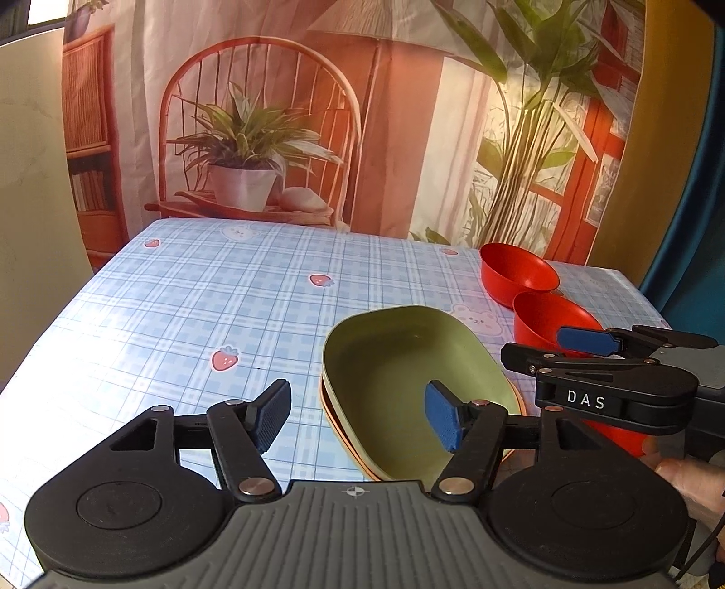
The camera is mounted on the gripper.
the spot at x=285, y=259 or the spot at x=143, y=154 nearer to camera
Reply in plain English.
I'd say the spot at x=285, y=259.
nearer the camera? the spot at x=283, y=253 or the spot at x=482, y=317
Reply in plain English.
the spot at x=482, y=317
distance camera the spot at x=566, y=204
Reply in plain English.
I'd estimate 55.0 centimetres.
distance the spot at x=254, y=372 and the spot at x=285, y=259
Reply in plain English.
Approximately 19.8 centimetres.
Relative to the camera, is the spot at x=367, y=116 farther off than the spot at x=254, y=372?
yes
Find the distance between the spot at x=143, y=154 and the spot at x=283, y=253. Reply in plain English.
Close to 46.0 centimetres.
